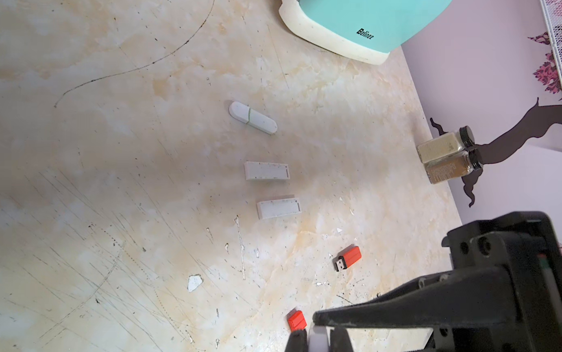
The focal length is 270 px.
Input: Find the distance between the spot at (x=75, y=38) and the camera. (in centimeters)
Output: 24.0 centimeters
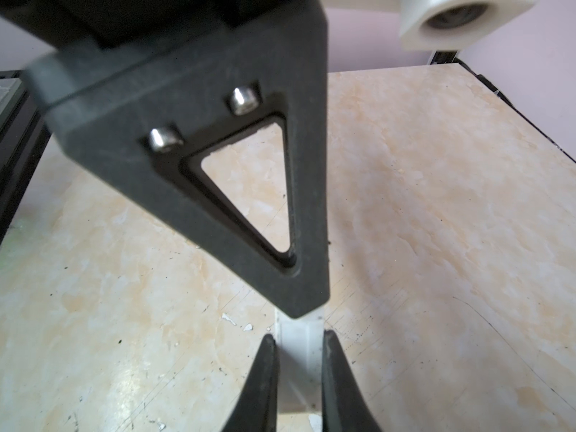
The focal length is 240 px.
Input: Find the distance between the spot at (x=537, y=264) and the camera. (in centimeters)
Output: 24.5 centimeters
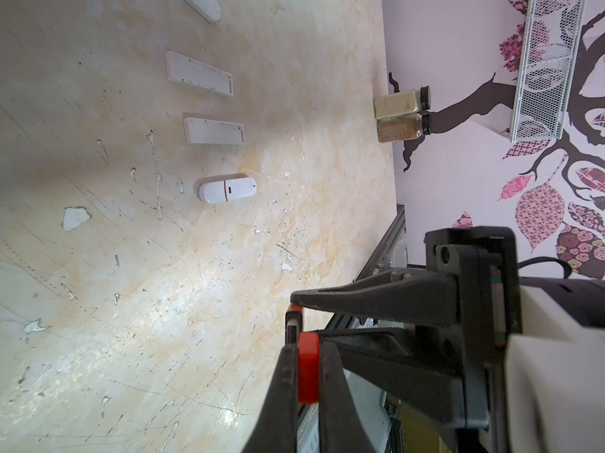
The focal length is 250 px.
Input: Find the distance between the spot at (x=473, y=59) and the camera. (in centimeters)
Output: 57.0 centimeters
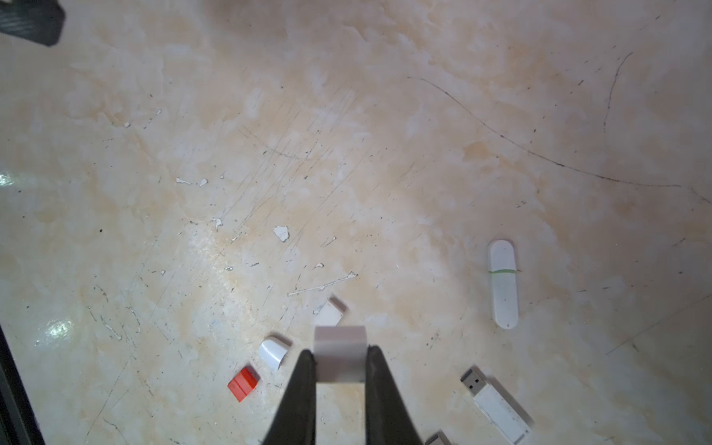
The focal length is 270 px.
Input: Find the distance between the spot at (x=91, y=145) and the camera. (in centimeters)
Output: 22.4 centimeters
